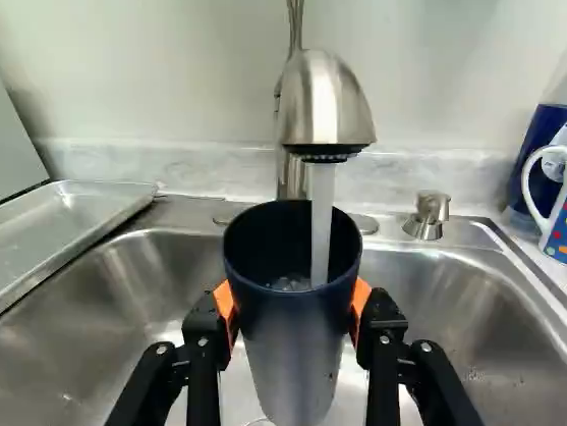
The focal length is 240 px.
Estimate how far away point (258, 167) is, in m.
0.43
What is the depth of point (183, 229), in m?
0.37
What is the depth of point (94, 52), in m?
0.39
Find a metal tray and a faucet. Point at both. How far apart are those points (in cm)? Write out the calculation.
Metal tray: pixel (18, 242), depth ~ 34.2 cm
Faucet: pixel (422, 225), depth ~ 34.4 cm
Difference in the image plane ~ 58.0 cm
Depth difference = 34.4 - 34.2 = 0.2 cm
Total distance = sqrt(difference in the image plane**2 + depth difference**2) = sqrt(58.0**2 + 0.2**2) = 58.0 cm
